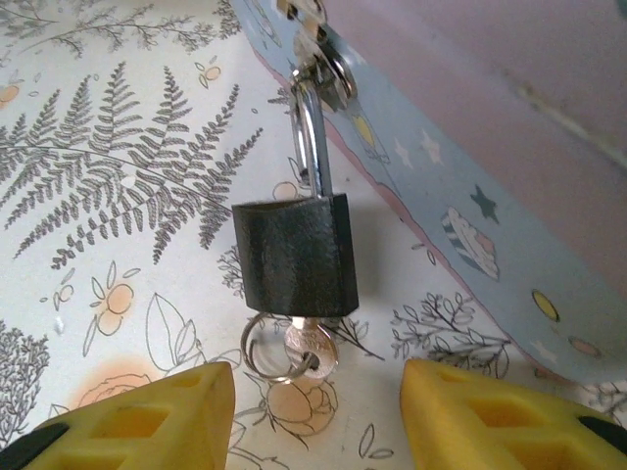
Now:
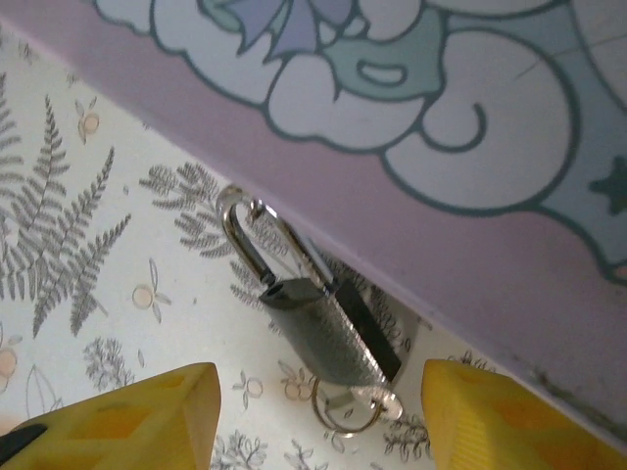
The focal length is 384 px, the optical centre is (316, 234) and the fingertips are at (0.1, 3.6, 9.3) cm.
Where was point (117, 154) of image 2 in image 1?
[242, 87]
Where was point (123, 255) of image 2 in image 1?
[259, 160]
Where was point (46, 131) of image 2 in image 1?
[166, 90]
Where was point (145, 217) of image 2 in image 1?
[278, 126]
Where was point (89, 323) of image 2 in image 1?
[223, 232]
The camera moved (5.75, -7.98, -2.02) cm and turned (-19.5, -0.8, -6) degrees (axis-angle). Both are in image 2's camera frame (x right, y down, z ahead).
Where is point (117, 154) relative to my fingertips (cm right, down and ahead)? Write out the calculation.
In image 1: (242, 87)
Lens distortion: small
Without the rotation = (242, 87) rotated by (19.5, 0.8, 6) degrees = (258, -102)
Parallax in y = -102 - 154 = -256 px
Pixels from centre = -102 - 234 = -336 px
Depth = (focal length * move down - pixels from centre * move ahead) / parallax = (384 * (-7.98) - (-336) * (-2.02)) / (-256) = (-3064.32 - 678.72) / (-256) = -3743.04 / (-256) = 14.6 cm
Right of the camera = (x - centre x) * depth / focal length = (117 - 316) * 14.6 / 384 = -7.6 cm
Down from the camera = (y - centre y) * depth / focal length = (154 - 234) * 14.6 / 384 = -3.0 cm
From the fingertips = (right, down, depth) - fingertips = (-7.6, -3.0, 14.6) - (0.1, 3.6, 9.3) = (-7.7, -6.6, 5.3) cm
Is that point where the fingertips would close? no
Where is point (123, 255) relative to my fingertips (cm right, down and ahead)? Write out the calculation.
In image 1: (259, 160)
Lens distortion: small
Without the rotation = (259, 160) rotated by (19.5, 0.8, 6) degrees = (274, 3)
Parallax in y = 3 - 255 = -252 px
Pixels from centre = 3 - 234 = -231 px
Depth = (focal length * move down - pixels from centre * move ahead) / parallax = (384 * (-7.98) - (-231) * (-2.02)) / (-252) = (-3064.32 - 466.62) / (-252) = -3530.94 / (-252) = 14.0 cm
Right of the camera = (x - centre x) * depth / focal length = (123 - 316) * 14.0 / 384 = -7.0 cm
Down from the camera = (y - centre y) * depth / focal length = (255 - 234) * 14.0 / 384 = 0.8 cm
From the fingertips = (right, down, depth) - fingertips = (-7.0, 0.8, 14.0) - (0.1, 3.6, 9.3) = (-7.1, -2.8, 4.7) cm
Is that point where the fingertips would close? no
